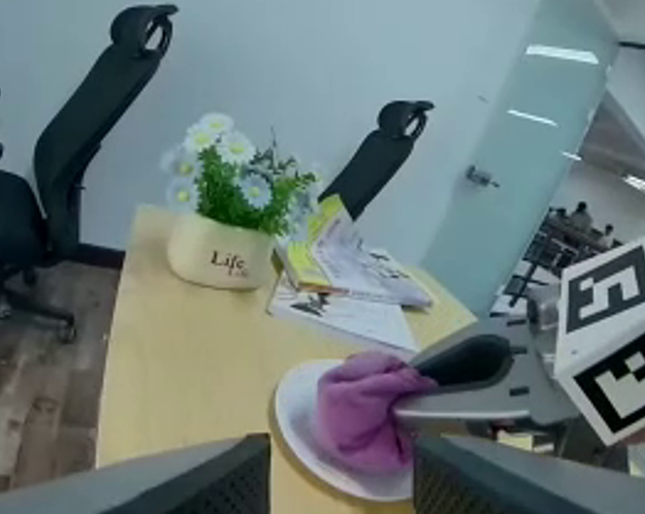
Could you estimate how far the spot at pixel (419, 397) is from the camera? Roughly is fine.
243 millimeters.
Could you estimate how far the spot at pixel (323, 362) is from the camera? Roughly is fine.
370 millimeters.
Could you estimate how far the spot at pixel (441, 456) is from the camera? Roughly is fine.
97 millimeters.
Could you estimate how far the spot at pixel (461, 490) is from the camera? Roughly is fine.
82 millimeters.
